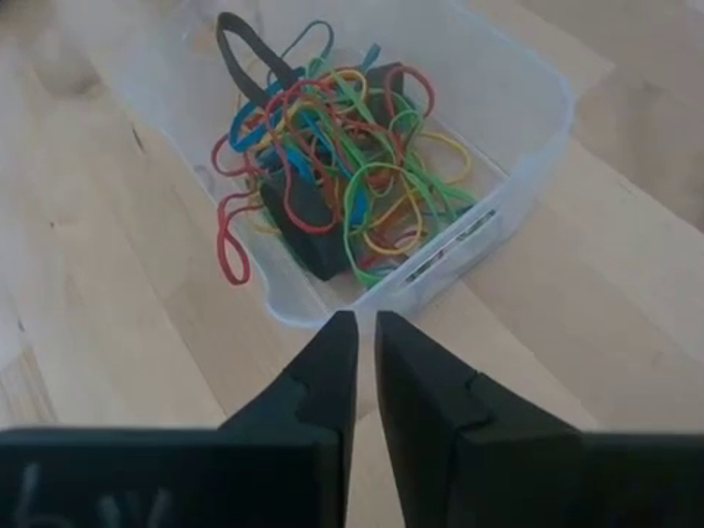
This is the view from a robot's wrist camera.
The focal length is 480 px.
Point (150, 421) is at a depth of 0.260 meters.
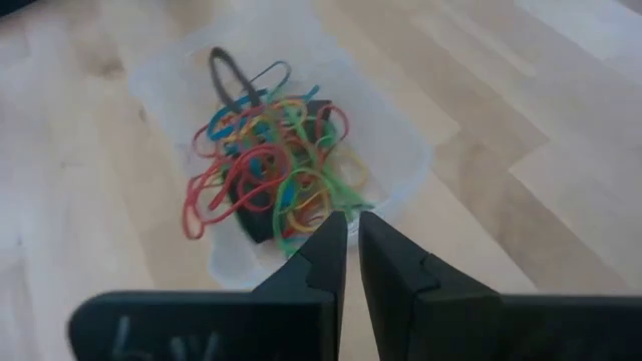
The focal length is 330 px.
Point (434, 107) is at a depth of 0.290 meters.
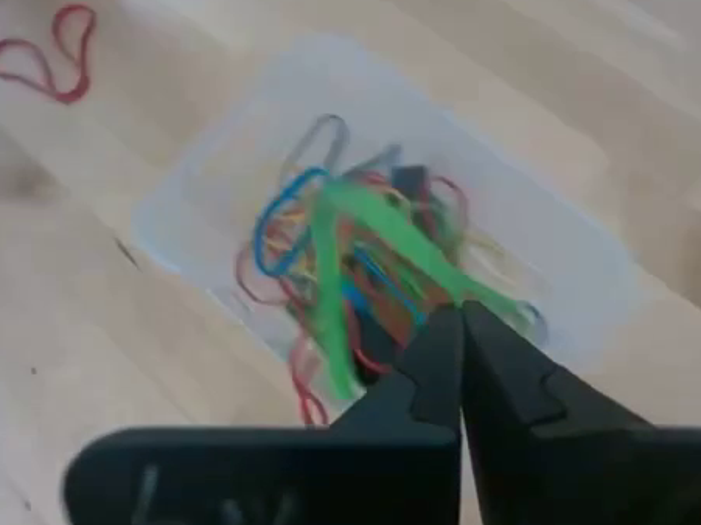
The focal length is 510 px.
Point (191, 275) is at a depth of 0.323 meters.
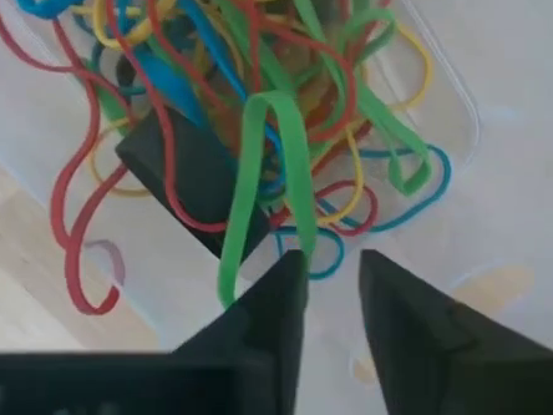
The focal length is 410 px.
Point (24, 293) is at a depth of 0.176 meters.
